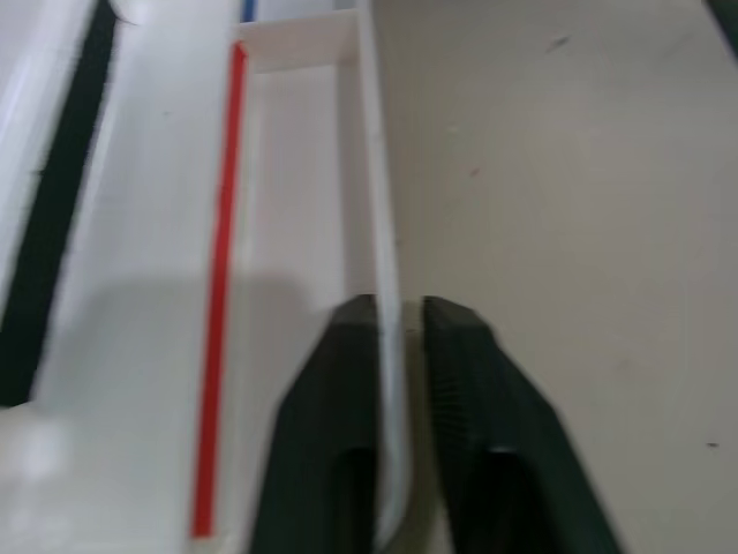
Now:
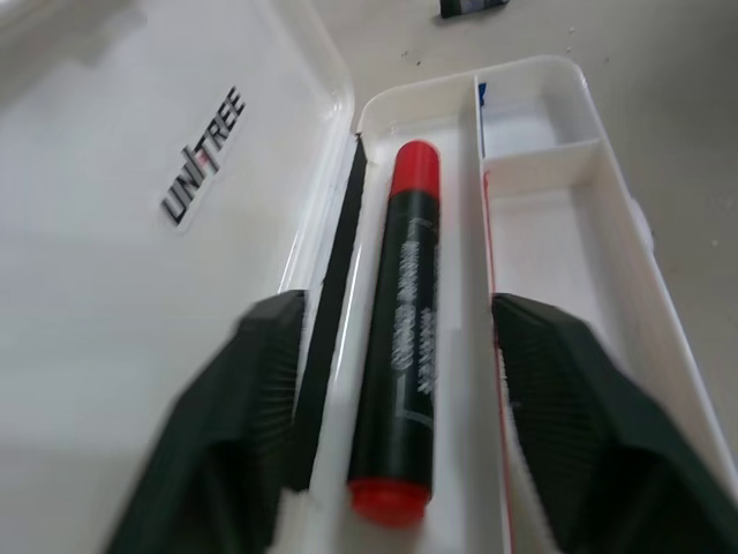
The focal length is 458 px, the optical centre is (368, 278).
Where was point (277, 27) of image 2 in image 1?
out of view
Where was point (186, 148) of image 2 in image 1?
out of view
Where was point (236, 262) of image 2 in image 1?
out of view
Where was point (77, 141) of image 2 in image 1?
out of view
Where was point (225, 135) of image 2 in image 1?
out of view
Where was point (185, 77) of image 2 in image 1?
out of view
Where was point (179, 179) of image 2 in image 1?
out of view
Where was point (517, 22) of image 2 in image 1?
out of view
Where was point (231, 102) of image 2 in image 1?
out of view
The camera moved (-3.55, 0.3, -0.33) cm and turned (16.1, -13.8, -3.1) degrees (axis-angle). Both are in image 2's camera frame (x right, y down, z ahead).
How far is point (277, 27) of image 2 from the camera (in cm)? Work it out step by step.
In image 1: out of view, so can't triangulate
Depth by eye: about 15.8 cm
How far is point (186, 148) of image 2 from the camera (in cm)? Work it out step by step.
In image 1: out of view, so can't triangulate
Depth by eye: about 10.9 cm
